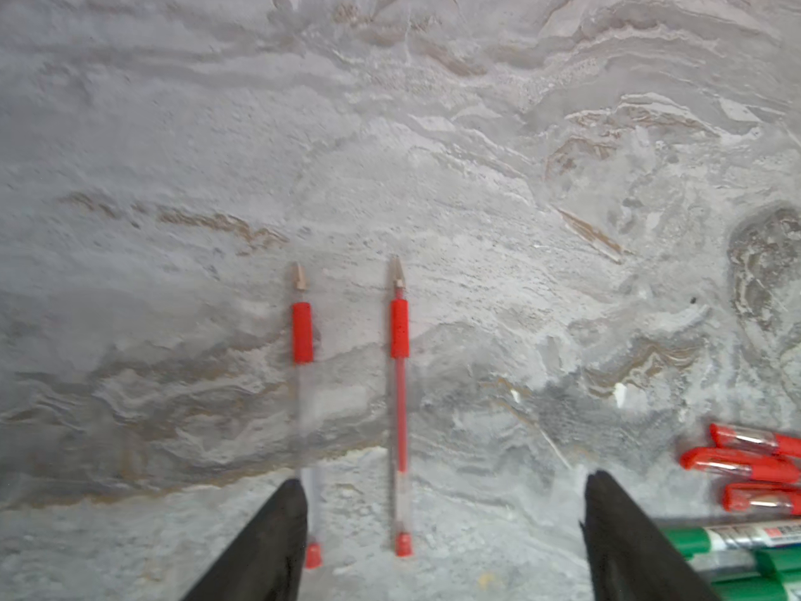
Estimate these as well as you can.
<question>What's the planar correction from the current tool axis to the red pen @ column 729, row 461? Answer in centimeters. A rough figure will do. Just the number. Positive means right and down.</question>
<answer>(15, 11)</answer>
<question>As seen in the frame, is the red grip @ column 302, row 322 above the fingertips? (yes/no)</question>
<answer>Yes</answer>
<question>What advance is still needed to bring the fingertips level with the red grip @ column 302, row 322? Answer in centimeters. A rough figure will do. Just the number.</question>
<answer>12</answer>
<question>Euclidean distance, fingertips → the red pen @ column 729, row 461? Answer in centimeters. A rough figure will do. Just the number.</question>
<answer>21</answer>
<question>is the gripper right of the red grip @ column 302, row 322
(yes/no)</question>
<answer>Yes</answer>
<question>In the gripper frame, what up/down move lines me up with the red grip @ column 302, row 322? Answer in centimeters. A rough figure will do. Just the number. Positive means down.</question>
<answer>4</answer>
